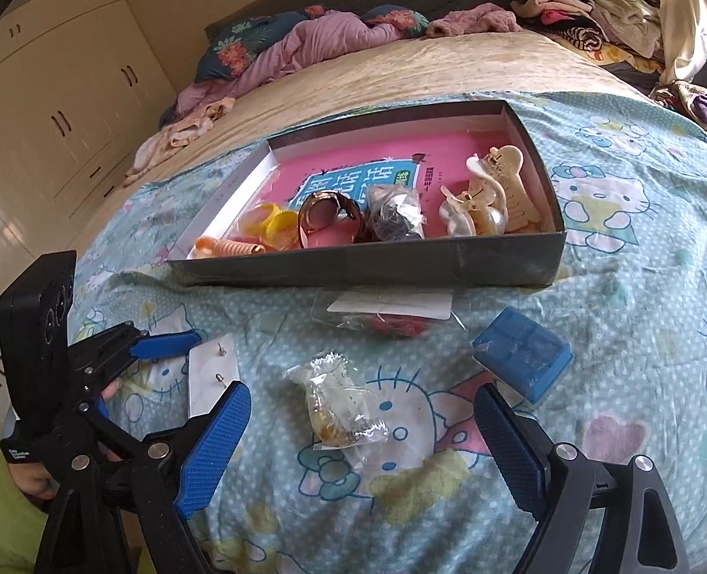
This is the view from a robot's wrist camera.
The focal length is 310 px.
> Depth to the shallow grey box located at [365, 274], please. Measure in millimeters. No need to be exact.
about 187 millimetres
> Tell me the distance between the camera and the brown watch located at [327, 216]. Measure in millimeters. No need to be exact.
about 244 millimetres
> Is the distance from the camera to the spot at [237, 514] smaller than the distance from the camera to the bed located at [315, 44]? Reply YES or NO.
YES
